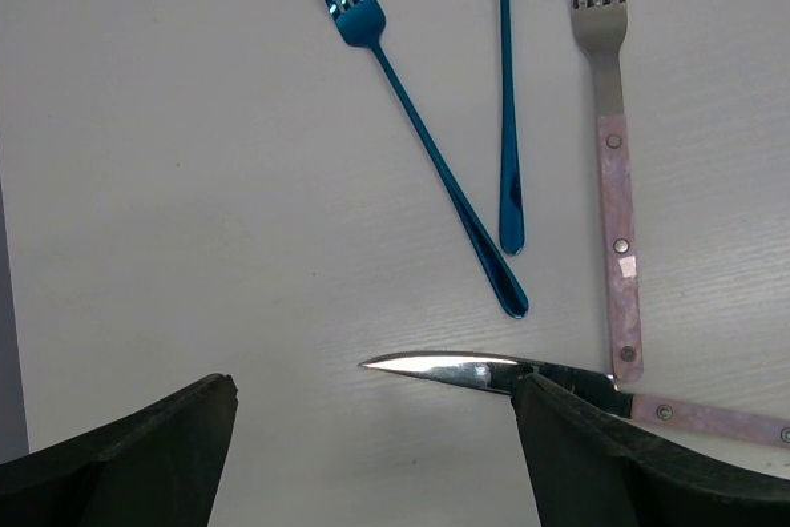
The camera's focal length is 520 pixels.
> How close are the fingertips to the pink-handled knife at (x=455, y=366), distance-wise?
Looks like 9 centimetres.
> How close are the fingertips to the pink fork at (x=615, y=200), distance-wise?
Looks like 15 centimetres.
